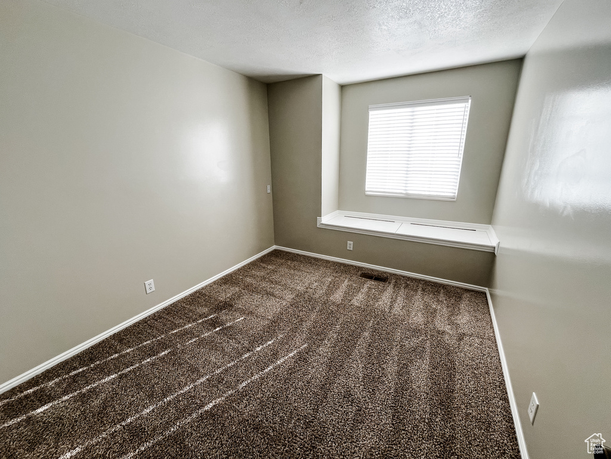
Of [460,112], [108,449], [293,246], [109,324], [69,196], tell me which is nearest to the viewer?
[108,449]

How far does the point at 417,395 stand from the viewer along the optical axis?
1.52 metres

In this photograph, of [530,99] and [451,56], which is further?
[451,56]

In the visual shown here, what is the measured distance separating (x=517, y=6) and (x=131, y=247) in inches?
132

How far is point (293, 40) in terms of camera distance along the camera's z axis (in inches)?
79.3

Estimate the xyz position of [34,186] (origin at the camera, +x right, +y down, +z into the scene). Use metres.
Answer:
(-1.74, -0.28, 1.56)

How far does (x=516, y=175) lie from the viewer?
2086 millimetres

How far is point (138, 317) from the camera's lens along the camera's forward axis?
7.32ft

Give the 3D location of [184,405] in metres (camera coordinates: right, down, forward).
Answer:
(-0.73, 1.07, 1.47)

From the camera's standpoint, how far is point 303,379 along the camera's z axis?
164 centimetres

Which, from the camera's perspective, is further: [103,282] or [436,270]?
[436,270]

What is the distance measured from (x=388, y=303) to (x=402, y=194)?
1580mm

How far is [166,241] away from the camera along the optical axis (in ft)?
7.80

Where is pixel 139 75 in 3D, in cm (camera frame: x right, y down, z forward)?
(-135, -125, 198)

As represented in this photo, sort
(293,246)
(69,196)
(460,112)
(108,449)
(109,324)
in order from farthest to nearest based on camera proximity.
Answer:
1. (293,246)
2. (460,112)
3. (109,324)
4. (69,196)
5. (108,449)

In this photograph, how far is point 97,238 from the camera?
6.18 feet

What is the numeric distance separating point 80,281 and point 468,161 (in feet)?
13.0

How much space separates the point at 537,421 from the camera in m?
1.11

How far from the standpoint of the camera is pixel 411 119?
3.07m

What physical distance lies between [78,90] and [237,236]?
197cm

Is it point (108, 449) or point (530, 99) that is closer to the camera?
point (108, 449)

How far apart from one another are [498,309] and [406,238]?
1103 millimetres

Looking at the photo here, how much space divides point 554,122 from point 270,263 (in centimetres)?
303
